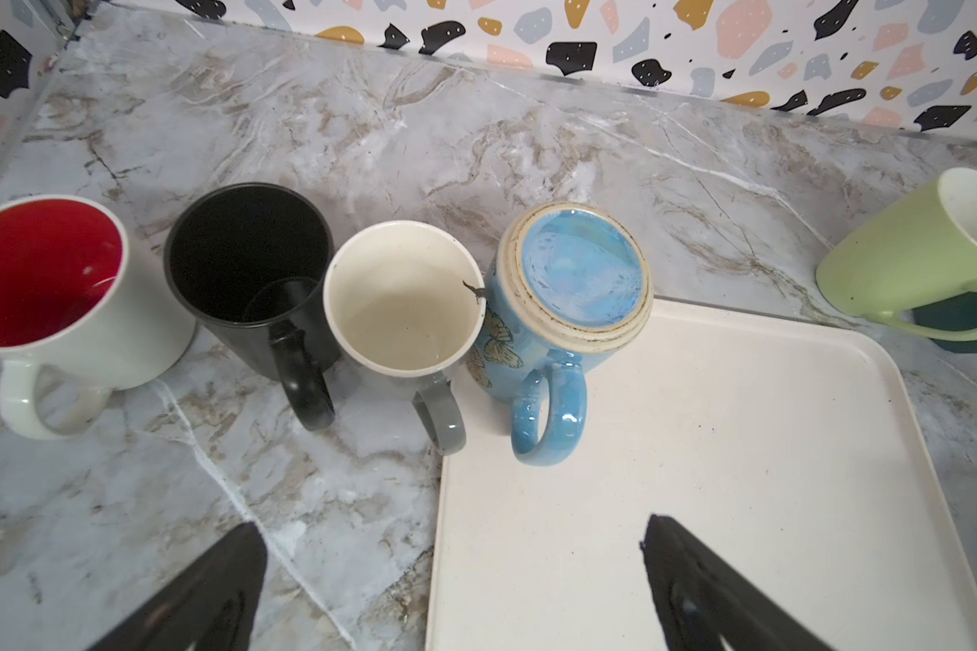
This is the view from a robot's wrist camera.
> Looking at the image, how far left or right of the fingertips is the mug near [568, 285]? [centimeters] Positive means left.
-5.4
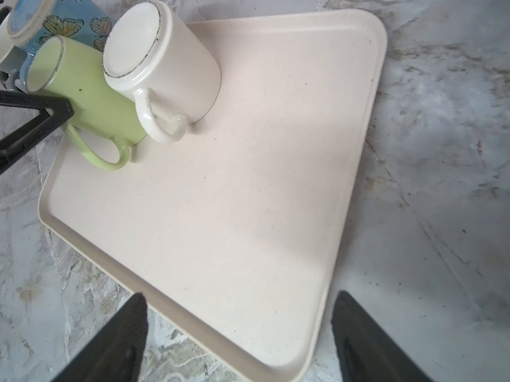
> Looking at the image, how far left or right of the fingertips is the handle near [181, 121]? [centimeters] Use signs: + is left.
5.9
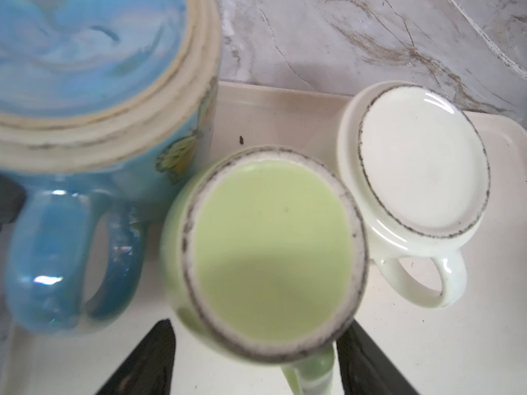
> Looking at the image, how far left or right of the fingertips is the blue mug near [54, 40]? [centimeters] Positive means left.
4.9
